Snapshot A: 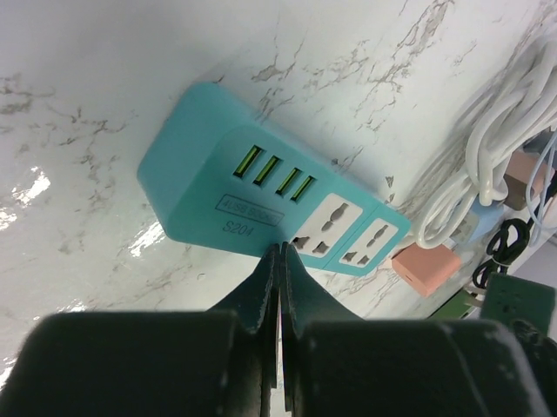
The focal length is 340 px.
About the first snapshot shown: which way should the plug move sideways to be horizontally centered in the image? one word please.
left
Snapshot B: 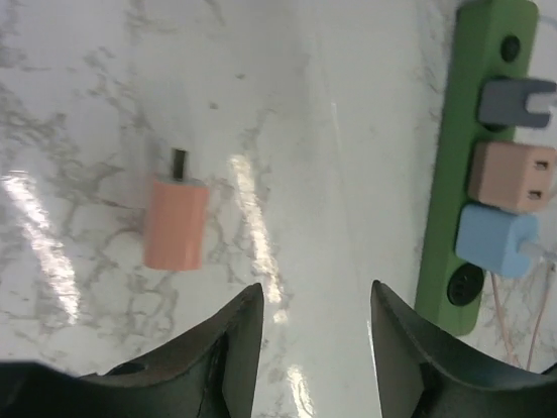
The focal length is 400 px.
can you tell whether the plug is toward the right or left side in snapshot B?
right
